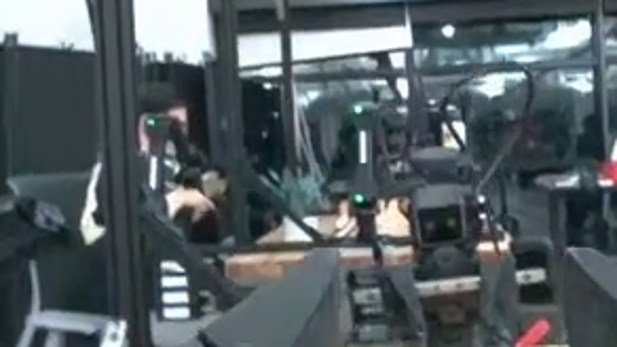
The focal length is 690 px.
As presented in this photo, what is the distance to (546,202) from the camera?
13.166 ft

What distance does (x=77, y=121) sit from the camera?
3.337 metres

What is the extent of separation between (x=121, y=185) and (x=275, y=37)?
3.589 meters

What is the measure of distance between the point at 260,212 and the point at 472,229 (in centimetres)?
149.2

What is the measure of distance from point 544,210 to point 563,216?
0.432 feet

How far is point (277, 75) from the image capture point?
411.5cm

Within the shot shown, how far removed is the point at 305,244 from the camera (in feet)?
6.236

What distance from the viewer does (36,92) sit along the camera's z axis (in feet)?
10.450

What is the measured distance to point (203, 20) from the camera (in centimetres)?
401.9

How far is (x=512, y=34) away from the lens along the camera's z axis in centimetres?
429.7

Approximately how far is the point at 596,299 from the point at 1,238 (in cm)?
95.6

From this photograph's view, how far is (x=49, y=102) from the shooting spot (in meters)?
3.238

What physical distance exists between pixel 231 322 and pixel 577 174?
4064 millimetres

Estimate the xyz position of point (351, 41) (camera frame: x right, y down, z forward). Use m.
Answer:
(0.290, -0.854, 4.456)

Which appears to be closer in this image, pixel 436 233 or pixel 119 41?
pixel 436 233

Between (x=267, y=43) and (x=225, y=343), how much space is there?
4299 mm

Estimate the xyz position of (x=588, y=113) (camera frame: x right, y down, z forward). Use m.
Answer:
(1.788, -0.386, 4.207)

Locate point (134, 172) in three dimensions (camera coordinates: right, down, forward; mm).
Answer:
(-191, -1, 804)

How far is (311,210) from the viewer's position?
2095 millimetres
